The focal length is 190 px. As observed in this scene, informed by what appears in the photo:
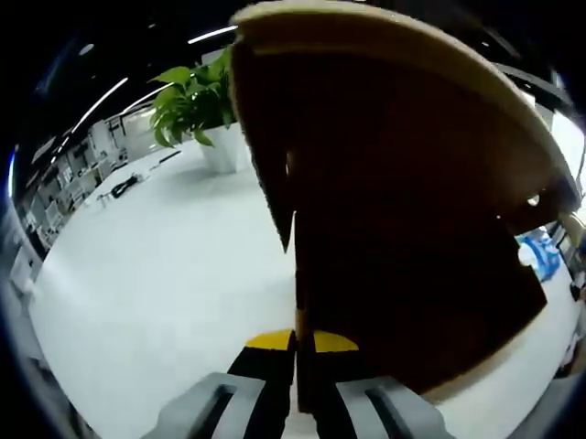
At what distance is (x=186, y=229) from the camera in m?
0.300

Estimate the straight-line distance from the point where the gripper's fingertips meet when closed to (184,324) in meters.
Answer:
0.158

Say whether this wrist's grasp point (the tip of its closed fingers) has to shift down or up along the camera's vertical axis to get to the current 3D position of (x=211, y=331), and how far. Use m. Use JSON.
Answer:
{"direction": "down", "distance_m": 0.054}

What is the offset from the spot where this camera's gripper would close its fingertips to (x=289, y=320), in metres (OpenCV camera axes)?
(-0.011, 0.038, 0.067)

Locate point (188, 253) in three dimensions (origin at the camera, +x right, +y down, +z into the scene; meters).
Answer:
(-0.176, 0.026, 0.260)

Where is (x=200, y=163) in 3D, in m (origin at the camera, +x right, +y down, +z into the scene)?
(-0.328, -0.236, 0.523)

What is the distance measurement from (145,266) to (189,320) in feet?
0.479

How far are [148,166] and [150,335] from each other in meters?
0.762

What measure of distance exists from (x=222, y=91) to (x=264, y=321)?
42.3cm

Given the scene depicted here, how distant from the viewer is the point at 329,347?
84mm

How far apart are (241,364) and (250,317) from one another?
0.135m

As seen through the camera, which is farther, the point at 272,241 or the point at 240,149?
the point at 240,149

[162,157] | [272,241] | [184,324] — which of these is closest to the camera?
[184,324]

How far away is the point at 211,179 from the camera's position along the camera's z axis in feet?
1.412

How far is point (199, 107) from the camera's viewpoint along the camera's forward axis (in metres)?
0.296

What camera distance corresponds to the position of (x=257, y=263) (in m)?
0.247

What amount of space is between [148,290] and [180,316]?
0.082 metres

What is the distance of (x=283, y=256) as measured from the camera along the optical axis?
0.254m

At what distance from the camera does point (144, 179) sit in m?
0.501

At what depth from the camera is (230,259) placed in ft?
0.830

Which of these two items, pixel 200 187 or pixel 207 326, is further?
pixel 200 187

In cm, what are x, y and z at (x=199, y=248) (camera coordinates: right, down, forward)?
(-15.9, 1.8, 26.8)

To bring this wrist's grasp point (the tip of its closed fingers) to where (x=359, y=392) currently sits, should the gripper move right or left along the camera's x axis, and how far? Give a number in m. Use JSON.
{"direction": "right", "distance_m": 0.023}

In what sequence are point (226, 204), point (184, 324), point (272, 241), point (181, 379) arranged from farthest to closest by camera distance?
point (226, 204) → point (272, 241) → point (184, 324) → point (181, 379)

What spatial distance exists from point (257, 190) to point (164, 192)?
0.282 m

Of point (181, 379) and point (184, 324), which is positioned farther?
point (184, 324)

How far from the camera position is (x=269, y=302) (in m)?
0.208
